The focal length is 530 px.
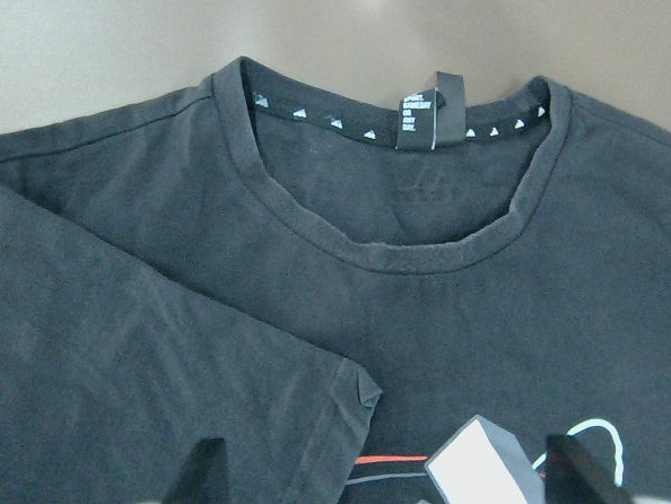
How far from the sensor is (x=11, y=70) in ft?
0.880

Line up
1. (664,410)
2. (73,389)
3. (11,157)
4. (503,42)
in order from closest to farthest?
1. (73,389)
2. (11,157)
3. (664,410)
4. (503,42)

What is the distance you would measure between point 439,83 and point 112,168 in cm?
18.4

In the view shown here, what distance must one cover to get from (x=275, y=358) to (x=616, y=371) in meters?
0.185

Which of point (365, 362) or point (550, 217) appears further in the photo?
point (550, 217)

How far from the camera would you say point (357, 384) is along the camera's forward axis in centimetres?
24.4

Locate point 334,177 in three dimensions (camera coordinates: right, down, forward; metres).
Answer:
(0.000, -0.039, 0.277)

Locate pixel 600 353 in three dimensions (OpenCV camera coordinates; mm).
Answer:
(144, 55, 283)

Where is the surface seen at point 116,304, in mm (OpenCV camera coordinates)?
(-96, 23, 231)

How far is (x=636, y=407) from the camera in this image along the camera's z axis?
277 millimetres

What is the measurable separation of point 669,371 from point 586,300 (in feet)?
0.200

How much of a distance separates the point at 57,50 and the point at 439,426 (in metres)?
0.272

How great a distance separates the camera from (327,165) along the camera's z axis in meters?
0.278

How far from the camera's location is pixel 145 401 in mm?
225

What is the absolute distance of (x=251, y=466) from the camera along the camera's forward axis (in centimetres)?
22.6

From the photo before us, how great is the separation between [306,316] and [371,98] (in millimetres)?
132

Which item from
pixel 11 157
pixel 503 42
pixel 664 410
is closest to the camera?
pixel 11 157

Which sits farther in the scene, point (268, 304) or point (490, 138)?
point (490, 138)

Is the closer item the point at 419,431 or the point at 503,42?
the point at 419,431

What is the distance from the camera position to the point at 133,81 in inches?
10.83

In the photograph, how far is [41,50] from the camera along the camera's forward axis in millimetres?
272

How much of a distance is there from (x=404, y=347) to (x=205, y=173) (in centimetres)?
13.1

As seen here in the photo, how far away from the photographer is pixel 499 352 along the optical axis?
271 millimetres
